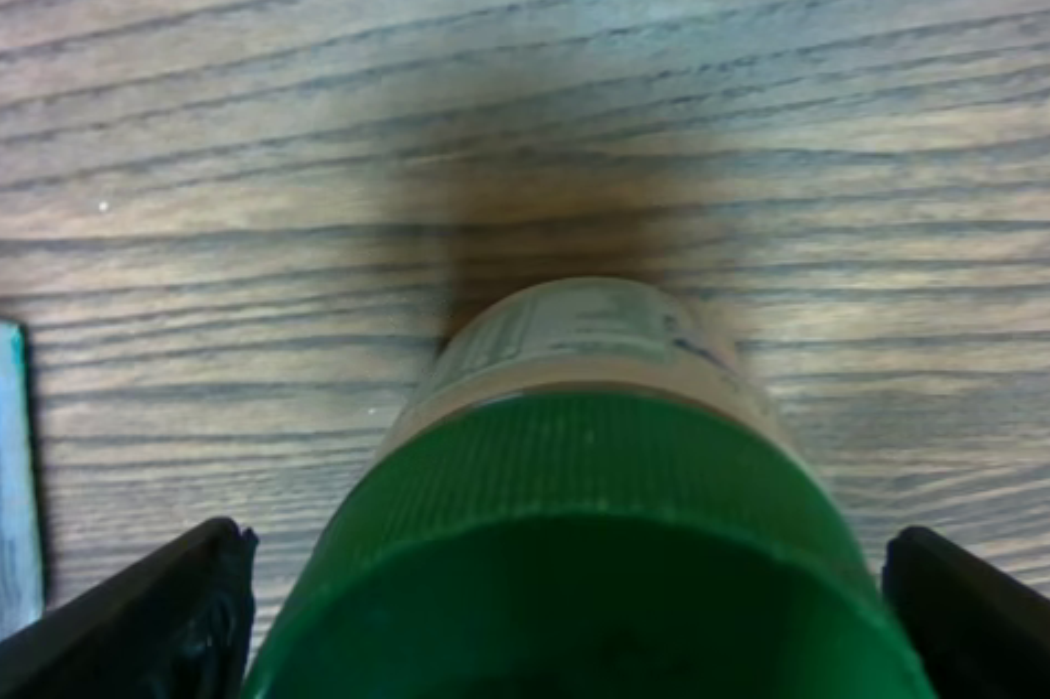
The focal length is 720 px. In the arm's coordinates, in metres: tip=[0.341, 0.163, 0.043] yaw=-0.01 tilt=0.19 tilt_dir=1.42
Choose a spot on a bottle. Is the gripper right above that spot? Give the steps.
Bottle: at (594, 501)
Going straight down, the gripper lands at: (581, 414)
Error right in the image ≈ 0.000 m
Error up in the image ≈ 0.027 m, ignoring height (the point only appears below the landing spot because of the viewpoint)
Image right, in the arm's axes = (cos(yaw), sin(yaw)) = (cos(-0.01), sin(-0.01)) = (1.000, -0.010)
Image up, in the arm's axes = (-sin(yaw), cos(yaw)) = (0.010, 1.000)
Move = error right × image right + error up × image up = 0.000 × (1.000, -0.010) + 0.027 × (0.010, 1.000) = (0.000, 0.027) m
Goal = tip + move = (0.341, 0.163) + (0.000, 0.027) = (0.341, 0.190) m
Distance to move = √(0.000² + 0.027²) = 0.027 m
Lined up (within 0.02 m)? 0.027 ≥ 0.02, so no
